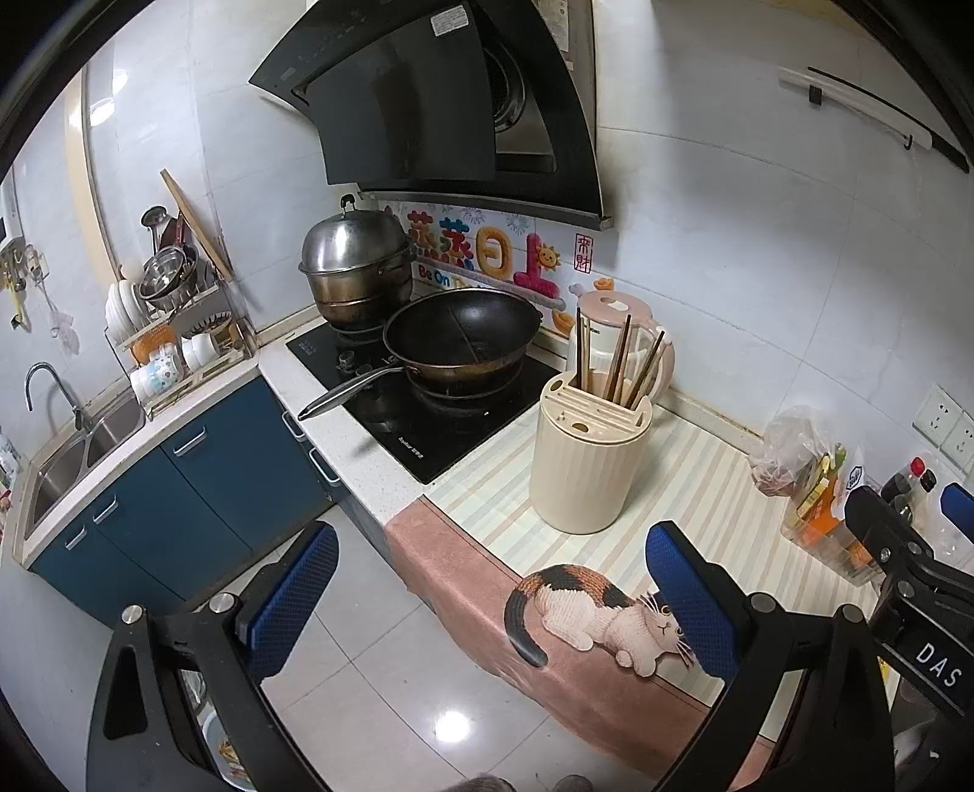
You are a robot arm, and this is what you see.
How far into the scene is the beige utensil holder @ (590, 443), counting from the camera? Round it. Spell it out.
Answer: forty-one centimetres
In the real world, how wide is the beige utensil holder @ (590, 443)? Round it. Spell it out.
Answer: fourteen centimetres
